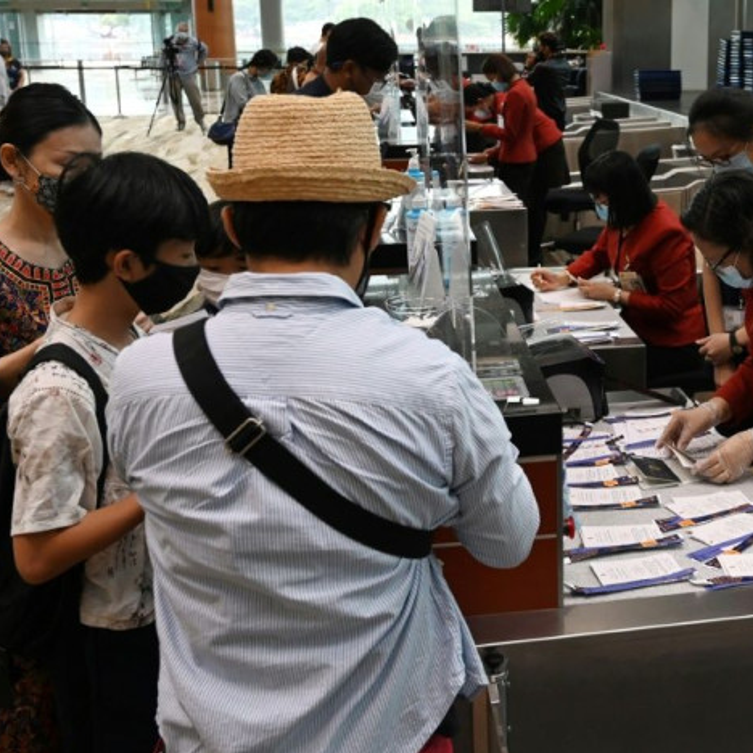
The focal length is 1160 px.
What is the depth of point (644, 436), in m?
2.93
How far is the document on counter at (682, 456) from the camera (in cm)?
277.9
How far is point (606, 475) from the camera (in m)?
2.66
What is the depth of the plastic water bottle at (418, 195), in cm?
385.2
